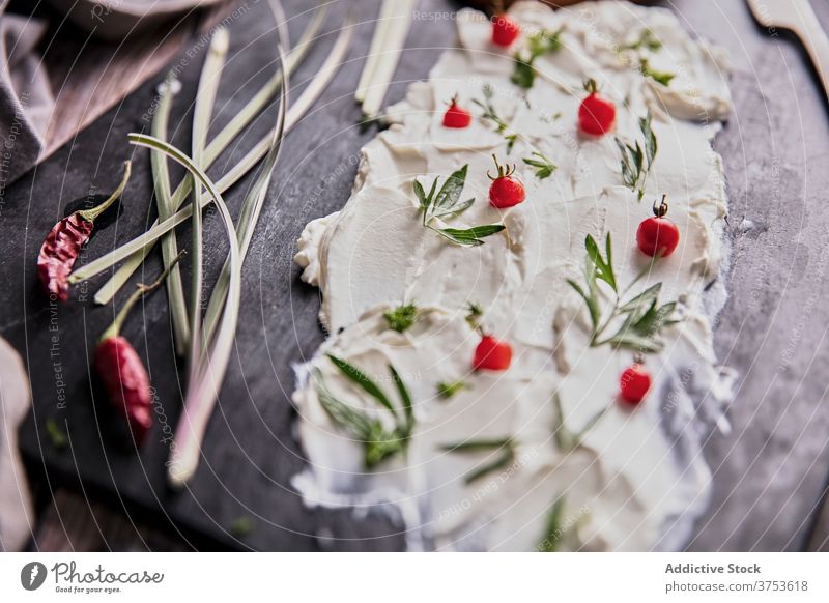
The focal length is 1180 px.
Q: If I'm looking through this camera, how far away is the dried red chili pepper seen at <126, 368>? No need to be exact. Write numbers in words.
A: four hundred forty-two millimetres
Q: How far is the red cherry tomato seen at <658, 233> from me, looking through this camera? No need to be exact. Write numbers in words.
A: four hundred sixty-four millimetres
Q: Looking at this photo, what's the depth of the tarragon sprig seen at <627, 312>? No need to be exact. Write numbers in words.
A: four hundred fifty-five millimetres
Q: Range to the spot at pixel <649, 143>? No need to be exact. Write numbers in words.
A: five hundred two millimetres
